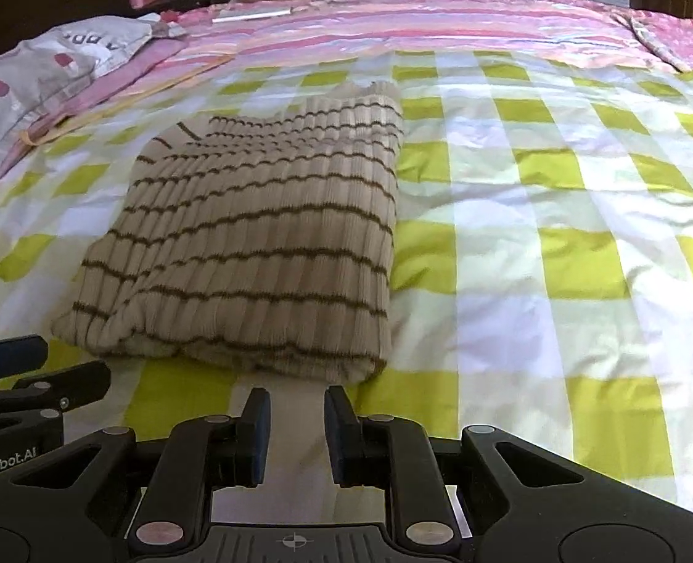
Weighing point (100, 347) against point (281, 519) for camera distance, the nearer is point (281, 519).
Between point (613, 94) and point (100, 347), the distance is 56.6 centimeters.
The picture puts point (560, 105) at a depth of 42.1 centimeters.
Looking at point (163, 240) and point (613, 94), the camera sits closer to point (163, 240).
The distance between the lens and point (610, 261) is 25.9 centimeters.
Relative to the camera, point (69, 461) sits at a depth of 6.7 centimeters.
